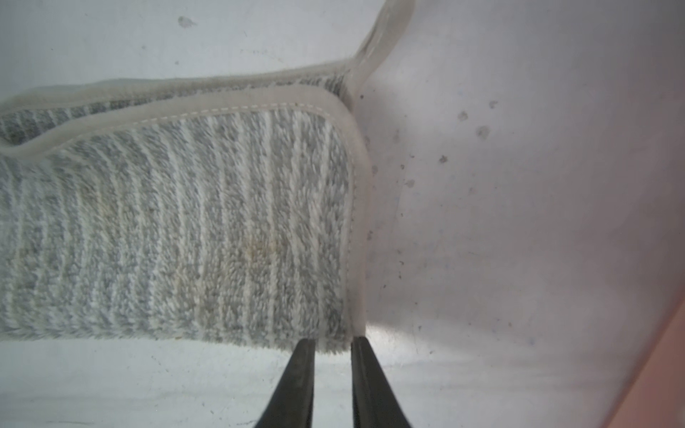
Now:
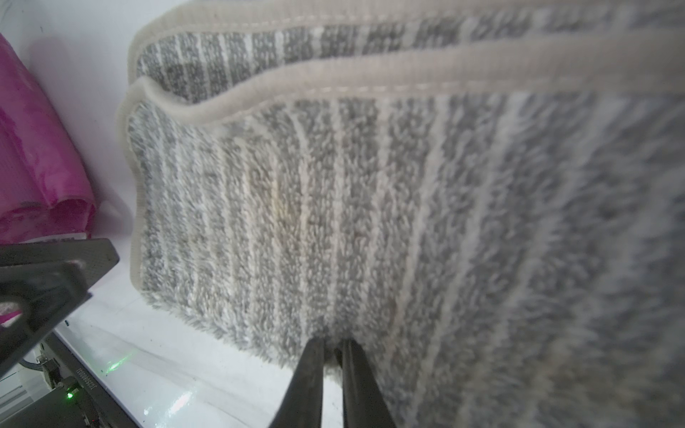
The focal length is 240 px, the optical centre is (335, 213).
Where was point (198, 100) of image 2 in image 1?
[17, 141]
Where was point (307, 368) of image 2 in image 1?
on the gripper
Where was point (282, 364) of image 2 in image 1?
[104, 341]
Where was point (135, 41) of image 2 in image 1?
out of view
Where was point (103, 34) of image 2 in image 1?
out of view
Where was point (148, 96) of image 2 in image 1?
out of view
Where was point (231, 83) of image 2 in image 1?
[41, 129]
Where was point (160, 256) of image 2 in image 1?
out of view
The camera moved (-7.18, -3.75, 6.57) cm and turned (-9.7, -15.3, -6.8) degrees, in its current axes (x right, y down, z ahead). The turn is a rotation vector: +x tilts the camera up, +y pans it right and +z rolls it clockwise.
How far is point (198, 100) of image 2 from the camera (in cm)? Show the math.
Same point in image 1: (17, 141)
Lens distortion: small, but non-square pixels can throw off triangulation
Depth ≈ 9.0 cm
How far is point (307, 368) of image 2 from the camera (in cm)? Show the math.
Same point in image 1: it moves with the camera, so can't triangulate
Depth ≈ 7.5 cm
